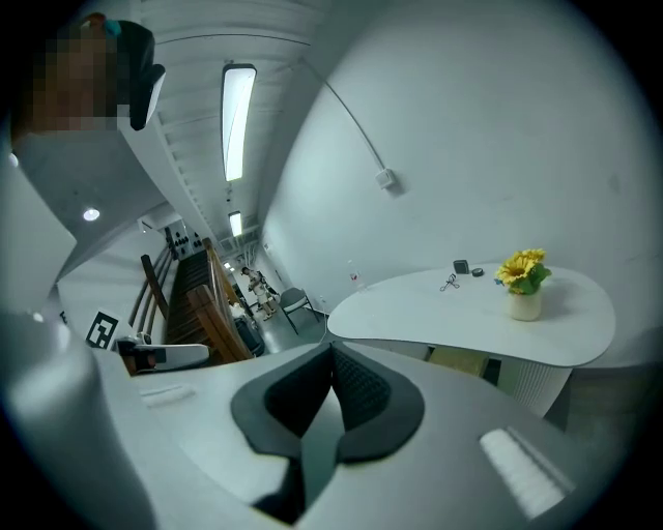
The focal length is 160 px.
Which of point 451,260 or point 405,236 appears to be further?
point 405,236

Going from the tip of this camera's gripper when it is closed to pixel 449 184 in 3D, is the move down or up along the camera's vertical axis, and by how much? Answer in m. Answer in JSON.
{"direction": "up", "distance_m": 0.416}

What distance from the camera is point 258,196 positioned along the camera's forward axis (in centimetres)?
268.5

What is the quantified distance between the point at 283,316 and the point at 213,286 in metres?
2.31

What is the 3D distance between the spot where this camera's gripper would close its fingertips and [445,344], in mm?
437

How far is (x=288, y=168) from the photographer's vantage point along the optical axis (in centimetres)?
150.3

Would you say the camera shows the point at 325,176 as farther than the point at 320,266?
No

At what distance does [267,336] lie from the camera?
9.361 ft

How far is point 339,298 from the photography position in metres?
1.93

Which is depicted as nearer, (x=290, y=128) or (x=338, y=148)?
(x=338, y=148)

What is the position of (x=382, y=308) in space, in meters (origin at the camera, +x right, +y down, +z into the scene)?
(0.237, 0.207, 0.708)

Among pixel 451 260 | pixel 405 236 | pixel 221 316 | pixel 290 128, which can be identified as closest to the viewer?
pixel 451 260

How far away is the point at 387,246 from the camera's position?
1.01 m

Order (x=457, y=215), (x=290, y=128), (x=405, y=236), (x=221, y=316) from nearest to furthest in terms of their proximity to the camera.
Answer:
(x=457, y=215) < (x=405, y=236) < (x=221, y=316) < (x=290, y=128)

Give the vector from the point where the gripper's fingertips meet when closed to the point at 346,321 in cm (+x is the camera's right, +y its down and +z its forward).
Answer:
(7.6, 22.7, 64.7)

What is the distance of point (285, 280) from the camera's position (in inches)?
148.51

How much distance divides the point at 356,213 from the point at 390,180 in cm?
37.7

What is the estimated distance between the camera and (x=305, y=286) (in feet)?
9.18

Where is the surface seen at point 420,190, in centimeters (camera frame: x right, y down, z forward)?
(43.9, -37.4, 68.5)

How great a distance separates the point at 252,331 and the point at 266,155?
2.66 m

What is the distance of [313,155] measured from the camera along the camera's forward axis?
1.14 m

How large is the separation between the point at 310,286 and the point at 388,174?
2131 millimetres

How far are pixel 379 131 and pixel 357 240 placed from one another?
75.6 centimetres

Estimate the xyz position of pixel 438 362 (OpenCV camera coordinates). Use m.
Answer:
(0.501, 0.461, 0.586)

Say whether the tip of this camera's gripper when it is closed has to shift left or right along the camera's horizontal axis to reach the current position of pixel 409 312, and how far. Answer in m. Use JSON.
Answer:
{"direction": "right", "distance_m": 0.317}

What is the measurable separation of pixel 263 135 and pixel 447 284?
2.14 m

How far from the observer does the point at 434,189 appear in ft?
2.06
